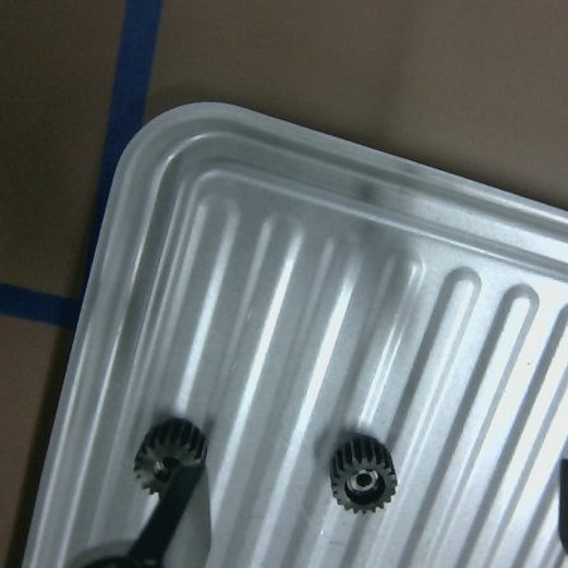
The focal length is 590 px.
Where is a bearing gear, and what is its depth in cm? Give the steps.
Location: (364, 473)
Endpoints: (355, 437), (370, 510)
Apparent size = √((370 − 355)² + (510 − 437)²) = 75 px
True size ≈ 2.3 cm
Depth = focal length × true size / apparent size = 590 × 2.3 / 75 = 18.1 cm
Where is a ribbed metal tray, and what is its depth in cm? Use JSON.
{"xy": [299, 287], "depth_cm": 18.8}
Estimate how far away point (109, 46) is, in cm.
17.1
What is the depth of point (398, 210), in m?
0.184
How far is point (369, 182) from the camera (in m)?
0.182
